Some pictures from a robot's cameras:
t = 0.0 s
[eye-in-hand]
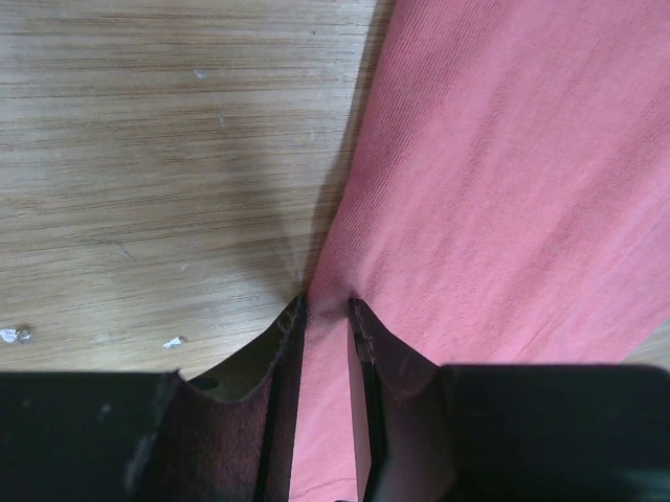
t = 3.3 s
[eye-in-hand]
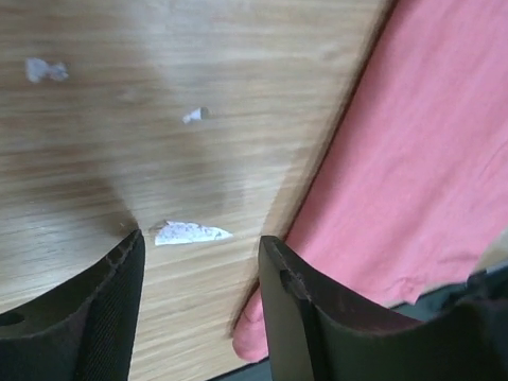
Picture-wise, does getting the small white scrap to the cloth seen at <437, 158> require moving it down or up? Up
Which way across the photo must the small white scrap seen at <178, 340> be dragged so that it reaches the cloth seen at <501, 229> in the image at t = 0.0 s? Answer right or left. Right
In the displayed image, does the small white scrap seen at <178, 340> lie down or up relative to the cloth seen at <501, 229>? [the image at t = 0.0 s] Down
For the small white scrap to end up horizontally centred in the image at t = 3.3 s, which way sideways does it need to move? Right
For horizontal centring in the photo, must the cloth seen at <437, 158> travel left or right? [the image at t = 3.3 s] Left
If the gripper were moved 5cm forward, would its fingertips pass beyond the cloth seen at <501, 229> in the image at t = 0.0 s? Yes
